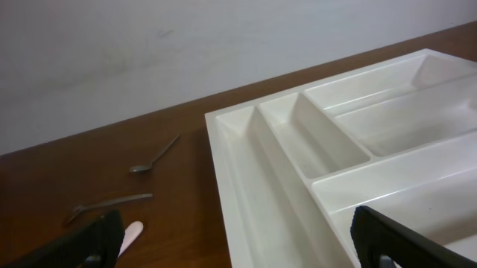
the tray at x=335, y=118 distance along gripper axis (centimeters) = 26.2
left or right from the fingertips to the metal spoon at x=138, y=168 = left
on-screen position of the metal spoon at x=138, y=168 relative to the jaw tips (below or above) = above
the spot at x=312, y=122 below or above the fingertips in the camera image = above
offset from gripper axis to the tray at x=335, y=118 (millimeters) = right 143, down 64
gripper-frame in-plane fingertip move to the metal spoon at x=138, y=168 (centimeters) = left 17.7, down 16.7
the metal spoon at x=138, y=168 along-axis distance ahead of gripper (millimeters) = 281
